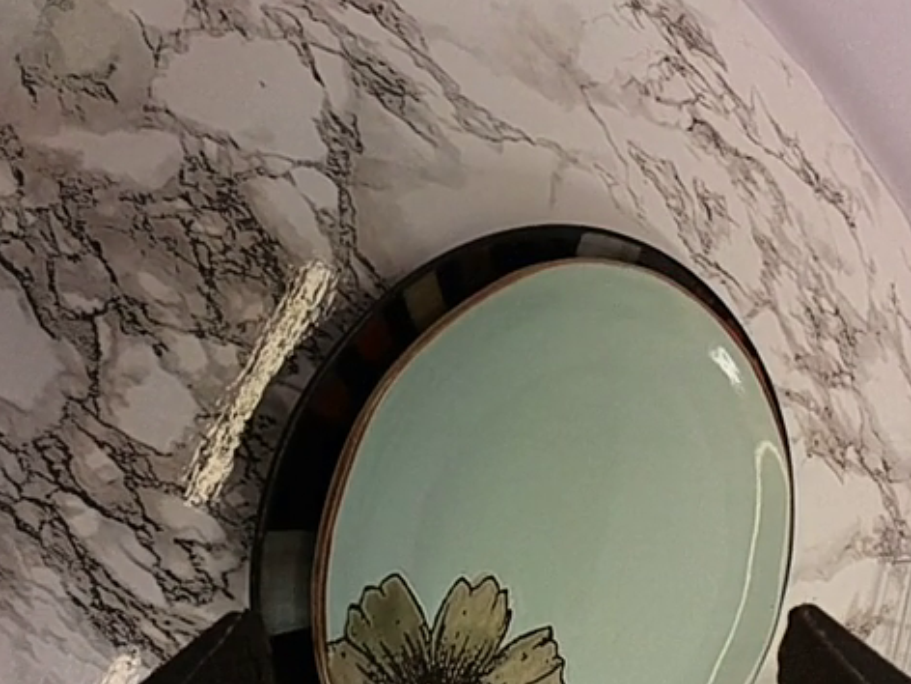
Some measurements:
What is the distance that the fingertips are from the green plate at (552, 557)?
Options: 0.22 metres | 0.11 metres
0.11 metres
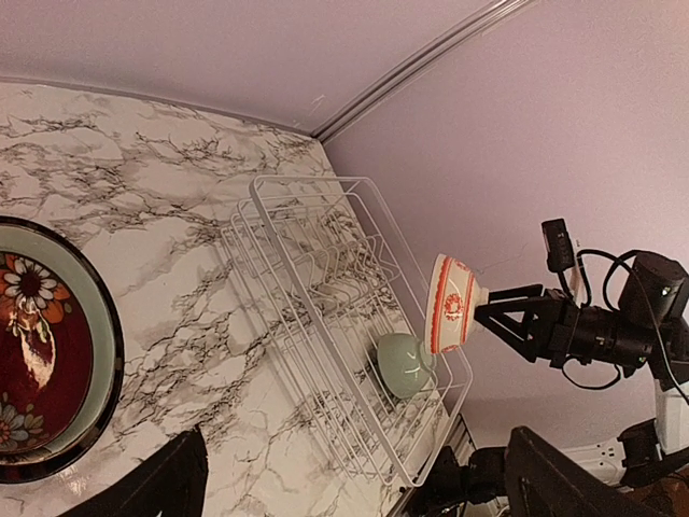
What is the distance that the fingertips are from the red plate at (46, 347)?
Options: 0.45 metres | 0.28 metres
0.28 metres
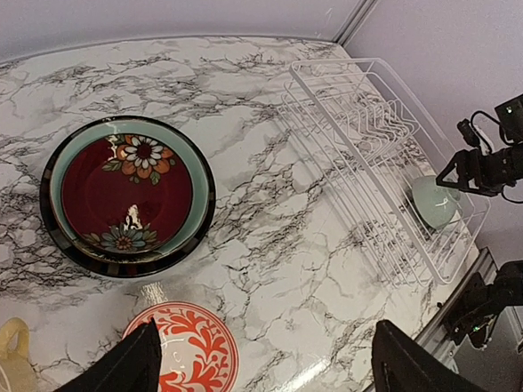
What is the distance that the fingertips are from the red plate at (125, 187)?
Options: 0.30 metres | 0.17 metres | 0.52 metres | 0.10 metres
0.30 metres
